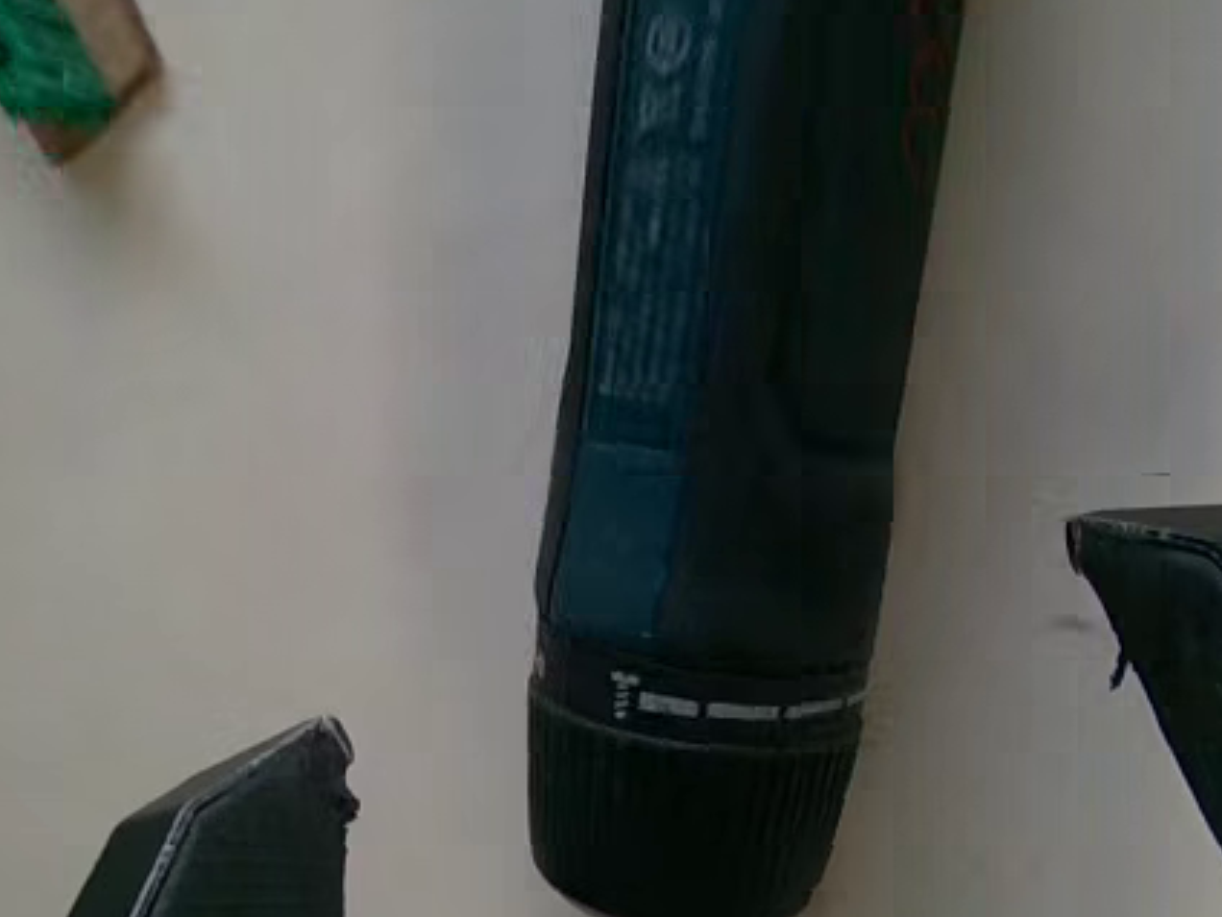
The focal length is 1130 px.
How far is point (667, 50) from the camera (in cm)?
11.5
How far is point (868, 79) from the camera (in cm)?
11.5
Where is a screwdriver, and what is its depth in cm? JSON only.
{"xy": [747, 356], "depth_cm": 12.0}
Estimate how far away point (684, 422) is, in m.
0.12
